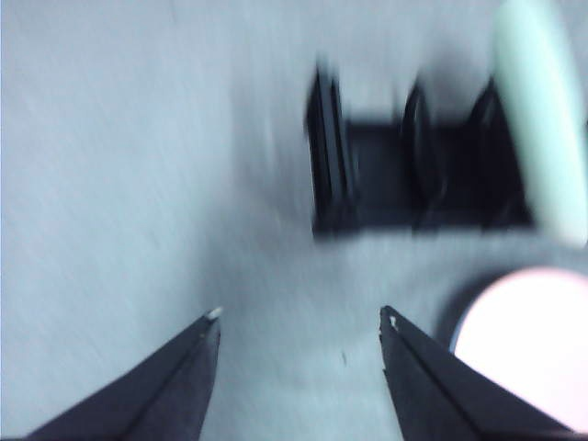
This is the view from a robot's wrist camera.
Which one is deeper in the image, point (489,322) or point (448,26)? -> point (448,26)
From the camera, how far is point (252,112) in cm? Round it. Just the number. -> 42
From the camera's point of view, is point (201,57) or point (155,304) farther away? -> point (201,57)
